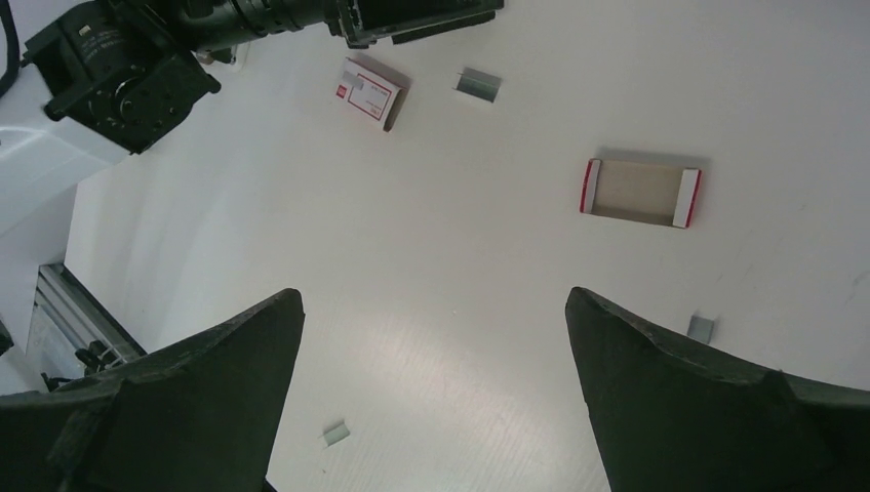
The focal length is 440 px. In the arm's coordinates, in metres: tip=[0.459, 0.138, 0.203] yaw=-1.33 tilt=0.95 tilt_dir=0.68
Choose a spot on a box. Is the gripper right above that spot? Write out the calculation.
Box: at (635, 192)
Where the gripper would land: (570, 255)
Error right in the picture ~ 0.043 m
Error up in the picture ~ 0.045 m
Picture right, in the arm's axes = (cos(yaw), sin(yaw)) = (cos(-1.33), sin(-1.33)) = (0.238, -0.971)
Picture up, in the arm's axes = (-sin(yaw), cos(yaw)) = (0.971, 0.238)
Move = error right * picture right + error up * picture up = 0.043 * (0.238, -0.971) + 0.045 * (0.971, 0.238) = (0.054, -0.031) m
New position = tip + move = (0.459, 0.138) + (0.054, -0.031) = (0.513, 0.107) m
Length of the move = sqrt(0.054**2 + (-0.031)**2) = 0.062 m
Lined up (within 0.02 m)? 0.062 >= 0.02, so no
